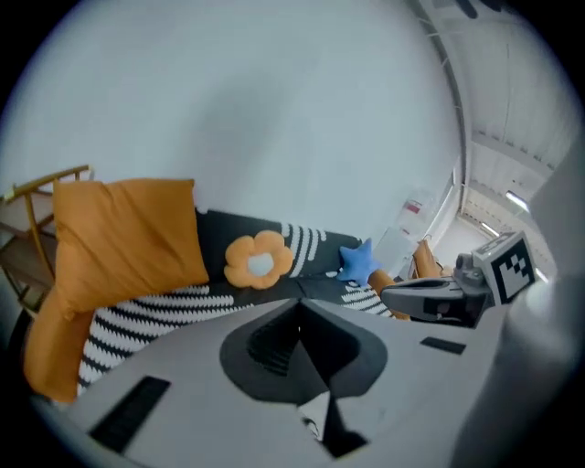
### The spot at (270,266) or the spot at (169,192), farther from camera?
the spot at (270,266)

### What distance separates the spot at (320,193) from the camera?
69.6 cm

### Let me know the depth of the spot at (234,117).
38.2 cm

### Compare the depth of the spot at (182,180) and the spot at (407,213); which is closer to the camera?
the spot at (182,180)

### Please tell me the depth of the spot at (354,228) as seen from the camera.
95.6 cm

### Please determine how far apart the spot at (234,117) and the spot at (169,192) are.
34.2 cm

